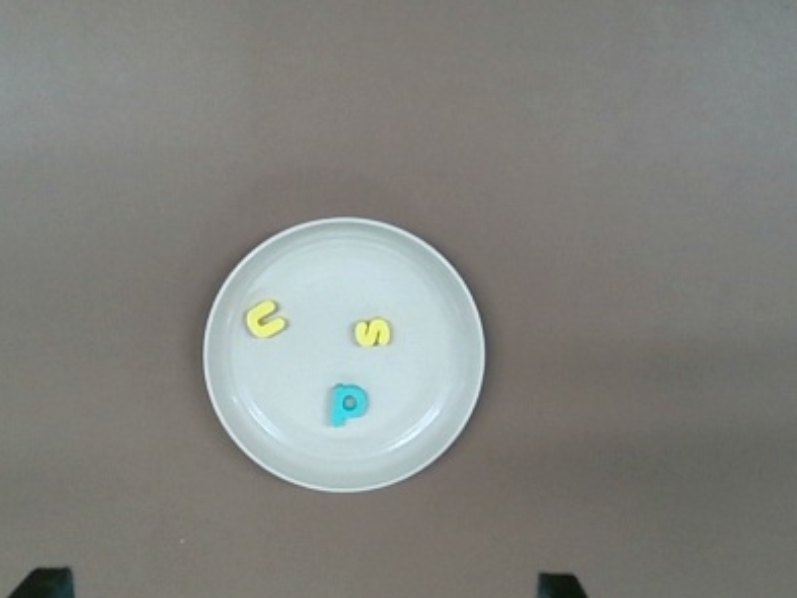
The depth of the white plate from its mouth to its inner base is 0.014 m.
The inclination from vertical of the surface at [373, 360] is 89 deg.
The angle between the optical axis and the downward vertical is 8 deg.
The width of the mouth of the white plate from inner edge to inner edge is 0.186 m.
